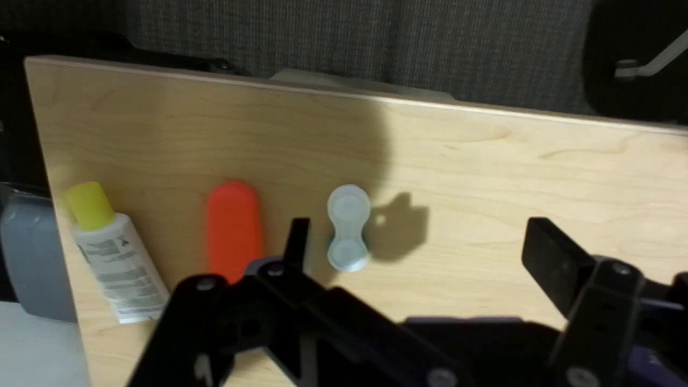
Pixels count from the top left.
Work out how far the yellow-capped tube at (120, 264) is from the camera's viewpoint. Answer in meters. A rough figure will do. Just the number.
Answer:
0.28
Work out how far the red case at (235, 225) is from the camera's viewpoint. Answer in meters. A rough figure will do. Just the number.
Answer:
0.28
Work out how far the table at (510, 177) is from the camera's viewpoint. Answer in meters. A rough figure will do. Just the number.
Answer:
0.28
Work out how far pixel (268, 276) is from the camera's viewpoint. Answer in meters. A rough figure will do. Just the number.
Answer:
0.11
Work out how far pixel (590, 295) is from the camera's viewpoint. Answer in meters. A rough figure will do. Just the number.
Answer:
0.10
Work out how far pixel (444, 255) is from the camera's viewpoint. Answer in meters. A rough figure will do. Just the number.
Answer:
0.31
